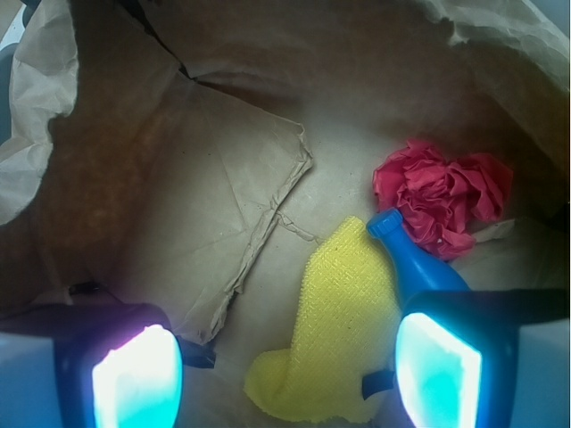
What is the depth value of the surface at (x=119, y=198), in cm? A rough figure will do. 20
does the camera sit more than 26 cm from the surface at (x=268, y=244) No.
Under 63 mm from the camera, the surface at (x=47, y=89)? No.
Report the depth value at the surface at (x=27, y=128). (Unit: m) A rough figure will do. 0.09
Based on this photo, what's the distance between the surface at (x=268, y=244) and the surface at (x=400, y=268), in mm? 79
